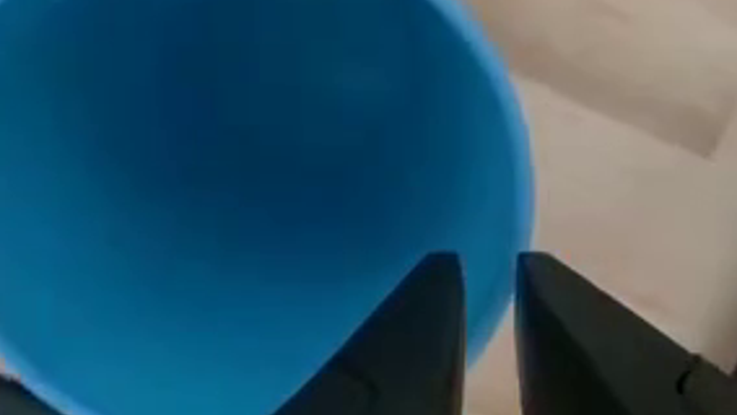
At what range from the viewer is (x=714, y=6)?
0.19 meters

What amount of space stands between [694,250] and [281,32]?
0.12 metres

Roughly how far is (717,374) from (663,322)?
16.4 centimetres

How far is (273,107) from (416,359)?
0.432ft

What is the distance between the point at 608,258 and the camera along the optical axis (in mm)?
219

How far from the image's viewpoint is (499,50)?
20.0 centimetres

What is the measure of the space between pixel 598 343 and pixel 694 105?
144 millimetres

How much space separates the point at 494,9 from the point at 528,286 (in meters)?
0.12

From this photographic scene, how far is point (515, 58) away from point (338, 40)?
0.142 ft

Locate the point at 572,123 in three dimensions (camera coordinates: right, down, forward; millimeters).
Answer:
(51, -21, 206)

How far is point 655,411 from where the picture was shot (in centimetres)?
6.5

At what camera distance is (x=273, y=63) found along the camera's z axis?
0.639 feet

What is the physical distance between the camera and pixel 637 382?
0.230 feet

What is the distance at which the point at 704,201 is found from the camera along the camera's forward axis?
213 millimetres

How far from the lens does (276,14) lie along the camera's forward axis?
19.0cm

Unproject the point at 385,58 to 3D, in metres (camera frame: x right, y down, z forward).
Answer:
(0.004, -0.035, 0.194)

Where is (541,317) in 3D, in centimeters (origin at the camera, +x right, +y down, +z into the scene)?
(1.9, 1.2, 9.0)

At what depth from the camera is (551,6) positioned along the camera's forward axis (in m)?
0.20
